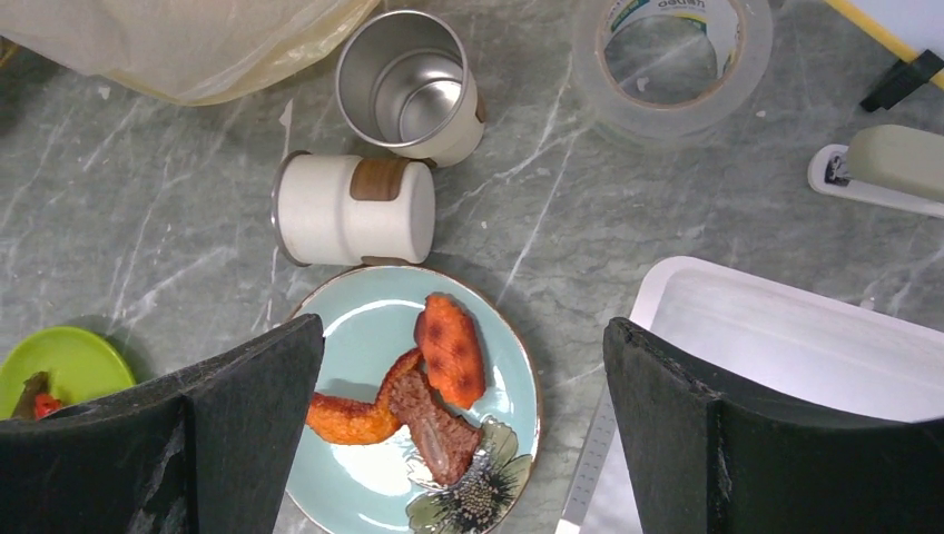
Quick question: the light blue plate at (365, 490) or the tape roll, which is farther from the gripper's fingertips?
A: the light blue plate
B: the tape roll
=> A: the light blue plate
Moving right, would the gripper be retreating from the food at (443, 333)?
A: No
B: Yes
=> B: Yes
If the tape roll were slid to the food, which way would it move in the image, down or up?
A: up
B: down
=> B: down
